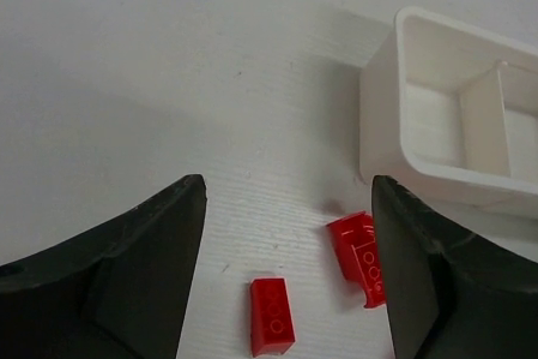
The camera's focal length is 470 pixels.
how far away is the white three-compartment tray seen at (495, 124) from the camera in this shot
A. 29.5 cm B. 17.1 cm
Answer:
A
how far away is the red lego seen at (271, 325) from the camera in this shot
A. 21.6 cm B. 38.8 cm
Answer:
A
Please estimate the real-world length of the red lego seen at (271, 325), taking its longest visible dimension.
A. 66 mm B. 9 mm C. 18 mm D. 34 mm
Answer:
D
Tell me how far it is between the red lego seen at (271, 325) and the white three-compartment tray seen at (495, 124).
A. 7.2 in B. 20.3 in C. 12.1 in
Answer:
A
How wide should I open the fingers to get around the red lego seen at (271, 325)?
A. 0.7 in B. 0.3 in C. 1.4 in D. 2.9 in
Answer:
A
